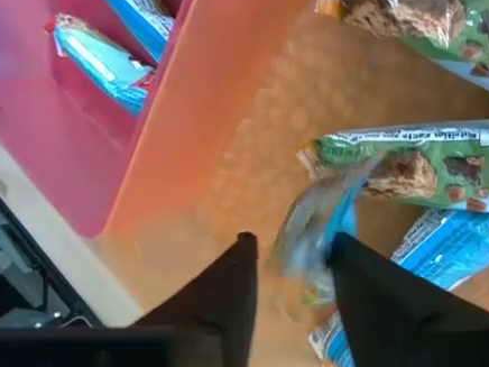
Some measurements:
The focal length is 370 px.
The lateral shift required before the jaws line up with the orange translucent plastic bin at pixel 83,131 is 6 in to the left.
The gap from the gripper tips to the wrapper at pixel 118,73 is around 7 in.
Ignoring sideways offset, the orange translucent plastic bin is ahead of the fingertips along the gripper's pointing direction by 7 in.
